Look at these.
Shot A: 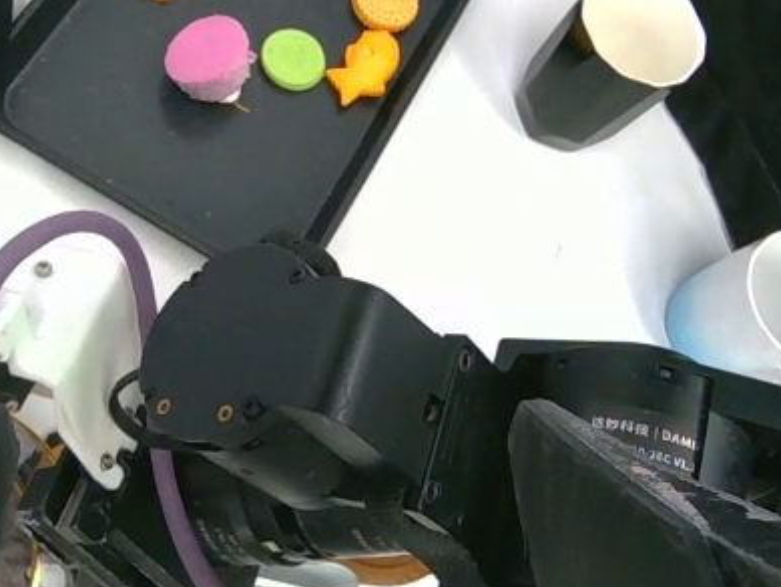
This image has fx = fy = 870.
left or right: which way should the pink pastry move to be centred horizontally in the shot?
right
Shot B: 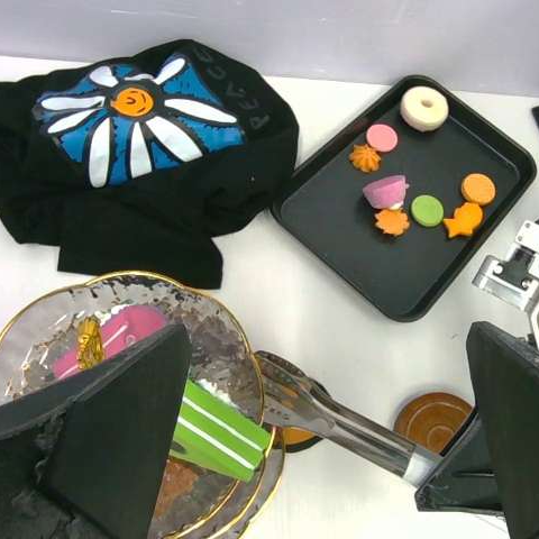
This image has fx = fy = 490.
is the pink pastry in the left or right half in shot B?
right
